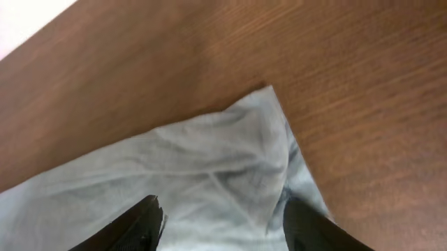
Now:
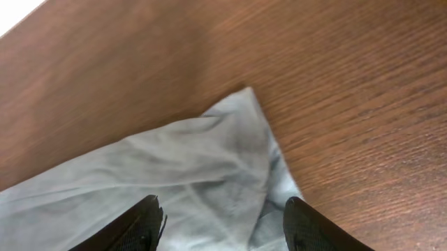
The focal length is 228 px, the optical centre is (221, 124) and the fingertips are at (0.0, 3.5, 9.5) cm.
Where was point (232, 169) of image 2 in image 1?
[253, 159]
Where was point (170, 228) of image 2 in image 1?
[193, 213]
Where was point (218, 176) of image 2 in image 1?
[240, 165]
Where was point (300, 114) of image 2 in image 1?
[318, 112]
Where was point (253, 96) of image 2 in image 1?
[274, 94]
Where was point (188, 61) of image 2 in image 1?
[213, 60]
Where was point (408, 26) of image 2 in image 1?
[421, 32]
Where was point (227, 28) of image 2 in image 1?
[250, 30]
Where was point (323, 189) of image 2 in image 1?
[337, 180]
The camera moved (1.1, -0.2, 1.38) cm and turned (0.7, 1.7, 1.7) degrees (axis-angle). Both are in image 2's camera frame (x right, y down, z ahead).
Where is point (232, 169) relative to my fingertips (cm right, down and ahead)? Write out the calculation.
Match in image 1: (253, 159)
Lens distortion: small
With the camera's turn undone = (253, 159) rotated by (-0.7, -1.7, -1.7) degrees = (247, 161)
Shift in x = 247 - 232 = 15 px
Pixels from centre = 247 - 221 = 26 px
Depth = (focal length * move right - pixels from centre * move ahead) / shift = (228 * 1.1 - 26 * 1.38) / 15 = (250.8 - 35.88) / 15 = 214.92 / 15 = 14.3 cm
Right of the camera = (x - centre x) * depth / focal length = (232 - 221) * 14.3 / 228 = 0.7 cm
Down from the camera = (y - centre y) * depth / focal length = (169 - 124) * 14.3 / 228 = 2.8 cm
Offset = (right, down, depth) - fingertips = (0.7, 2.8, 14.3) - (0.0, 3.5, 9.5) = (0.7, -0.7, 4.8) cm
Between the fingers? no
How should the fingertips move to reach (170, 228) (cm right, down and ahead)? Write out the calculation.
Match in image 1: (193, 213)
Lens distortion: small
With the camera's turn undone = (193, 213) rotated by (-0.7, -1.7, -1.7) degrees = (189, 217)
Shift in x = 189 - 170 = 19 px
Pixels from centre = 189 - 221 = -32 px
Depth = (focal length * move right - pixels from centre * move ahead) / shift = (228 * 1.1 - (-32) * 1.38) / 19 = (250.8 - (-44.16)) / 19 = 294.96 / 19 = 15.5 cm
Right of the camera = (x - centre x) * depth / focal length = (170 - 221) * 15.5 / 228 = -3.5 cm
Down from the camera = (y - centre y) * depth / focal length = (228 - 124) * 15.5 / 228 = 7.1 cm
Offset = (right, down, depth) - fingertips = (-3.5, 7.1, 15.5) - (0.0, 3.5, 9.5) = (-3.5, 3.6, 6.0) cm
Between the fingers? no
